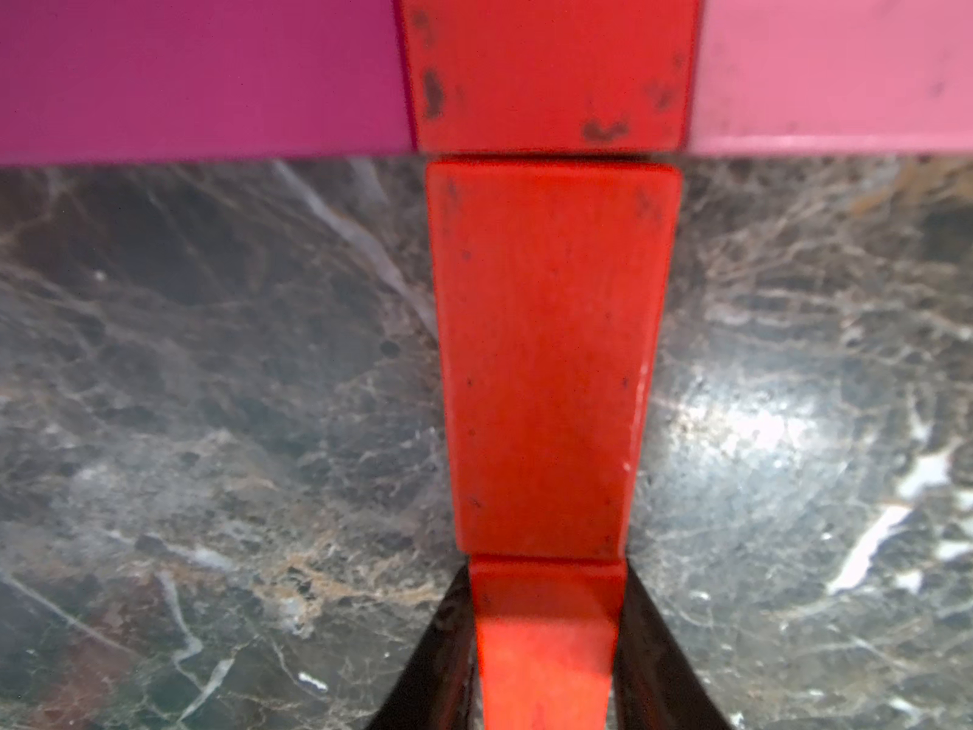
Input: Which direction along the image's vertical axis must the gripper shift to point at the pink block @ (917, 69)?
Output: up
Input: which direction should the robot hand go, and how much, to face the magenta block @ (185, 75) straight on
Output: left by 3.9 centimetres and up by 9.3 centimetres
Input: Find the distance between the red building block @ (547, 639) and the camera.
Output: roughly 8.1 centimetres
